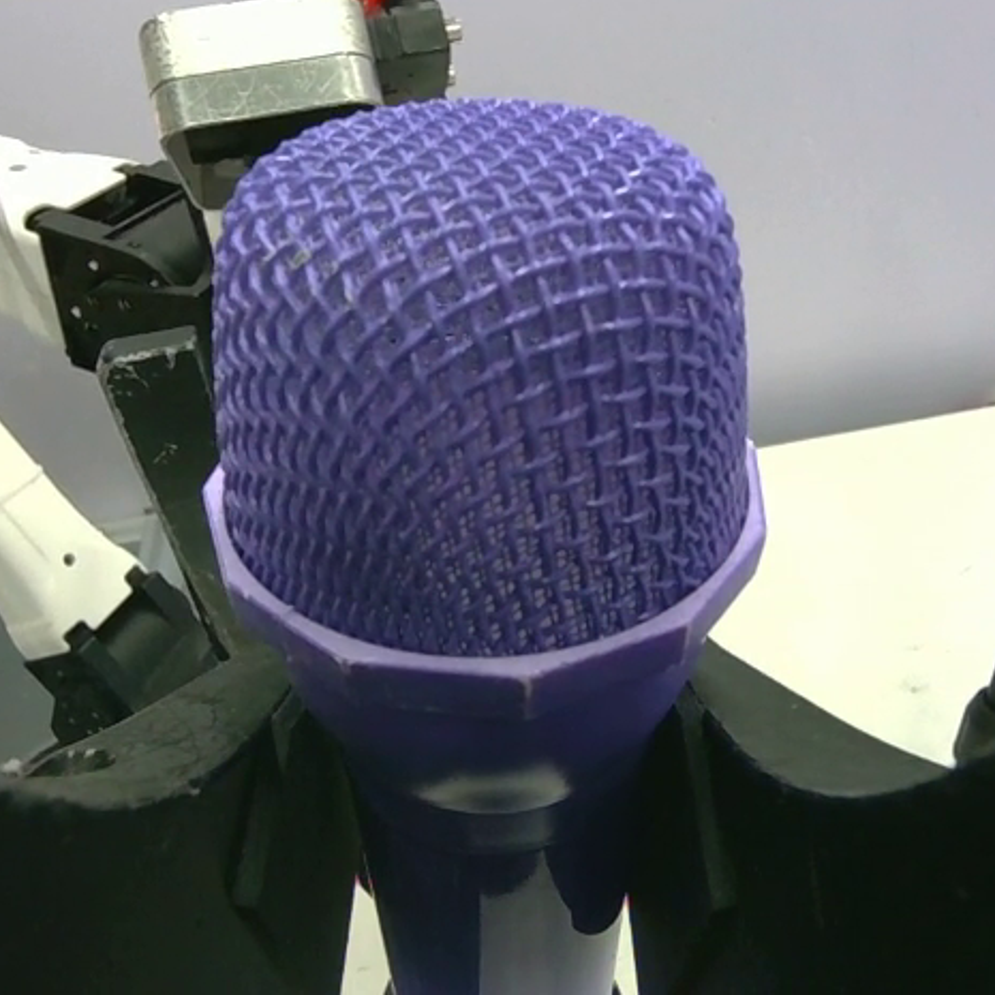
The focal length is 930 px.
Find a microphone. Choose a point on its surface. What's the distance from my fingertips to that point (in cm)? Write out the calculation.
Where the fingertips would meet: pixel (492, 594), depth ≈ 14.9 cm
Microphone: pixel (482, 493), depth ≈ 6.5 cm
Ahead = object depth − fingertip depth = 6.5 − 14.9 = -8.4 cm
Right of the fingertips ≈ 0.1 cm
Down from the fingertips ≈ -1.7 cm
Distance = √(ahead² + right² + down²) = √((-8.4)² + 0.1² + (-1.7)²) = 8.6 cm
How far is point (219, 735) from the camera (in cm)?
8.2
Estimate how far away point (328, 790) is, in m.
0.099
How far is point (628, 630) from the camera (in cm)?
7.3
